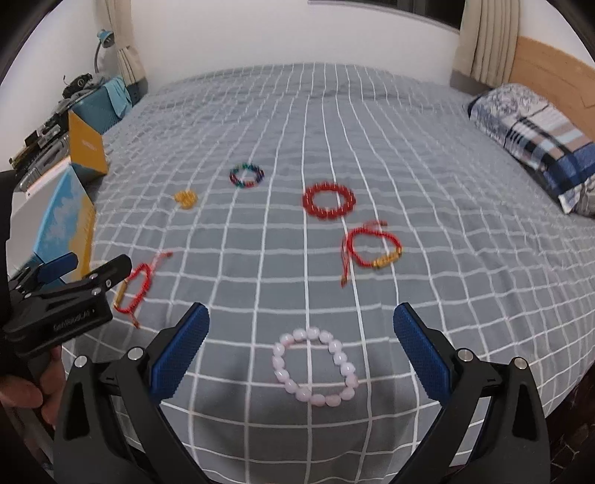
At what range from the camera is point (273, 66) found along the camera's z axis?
2.839 feet

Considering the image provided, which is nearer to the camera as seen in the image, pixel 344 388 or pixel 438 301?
pixel 344 388

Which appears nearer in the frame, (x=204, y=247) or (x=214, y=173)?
(x=204, y=247)

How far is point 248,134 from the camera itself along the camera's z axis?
1.622 ft

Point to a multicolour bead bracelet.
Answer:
(246, 176)

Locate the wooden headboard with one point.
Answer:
(550, 75)

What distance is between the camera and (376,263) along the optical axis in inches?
9.61

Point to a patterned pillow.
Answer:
(536,145)

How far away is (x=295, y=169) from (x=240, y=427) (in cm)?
36.0

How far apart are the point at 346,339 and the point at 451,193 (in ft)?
1.011

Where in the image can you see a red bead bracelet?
(328, 201)

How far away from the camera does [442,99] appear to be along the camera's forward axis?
71.5 cm

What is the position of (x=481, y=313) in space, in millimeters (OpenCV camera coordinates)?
(208, 82, 200)

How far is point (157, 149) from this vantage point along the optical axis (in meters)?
0.474

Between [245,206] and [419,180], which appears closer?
[245,206]

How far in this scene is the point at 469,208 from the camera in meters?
0.303

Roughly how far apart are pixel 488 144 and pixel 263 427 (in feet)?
2.989

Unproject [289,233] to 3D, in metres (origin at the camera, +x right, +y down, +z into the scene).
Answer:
(-0.017, -0.011, 0.278)

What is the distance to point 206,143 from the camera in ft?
1.535

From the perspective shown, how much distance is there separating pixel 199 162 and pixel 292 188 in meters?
0.212

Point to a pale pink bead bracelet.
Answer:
(315,367)

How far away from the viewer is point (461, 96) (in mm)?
749
